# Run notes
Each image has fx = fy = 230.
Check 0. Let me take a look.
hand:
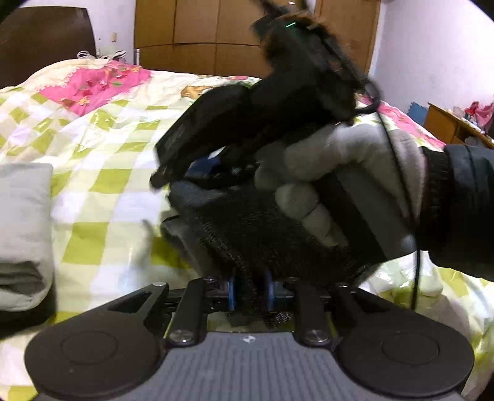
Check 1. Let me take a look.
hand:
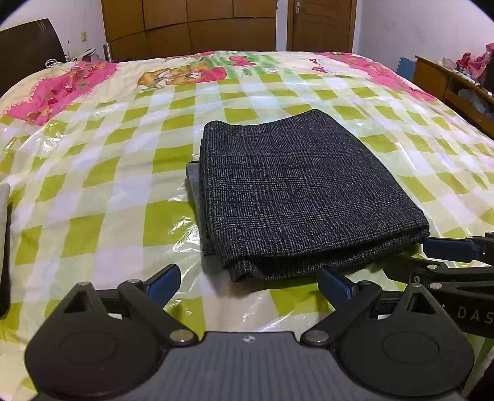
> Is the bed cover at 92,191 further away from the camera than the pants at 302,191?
Yes
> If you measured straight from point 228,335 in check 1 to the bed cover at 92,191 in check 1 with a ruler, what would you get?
29.0 cm
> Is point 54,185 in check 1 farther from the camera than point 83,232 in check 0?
Yes
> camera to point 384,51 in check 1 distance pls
182.9 cm
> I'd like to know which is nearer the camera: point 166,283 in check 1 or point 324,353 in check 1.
Point 324,353 in check 1
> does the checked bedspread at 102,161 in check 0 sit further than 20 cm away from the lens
Yes
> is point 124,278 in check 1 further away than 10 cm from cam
Yes
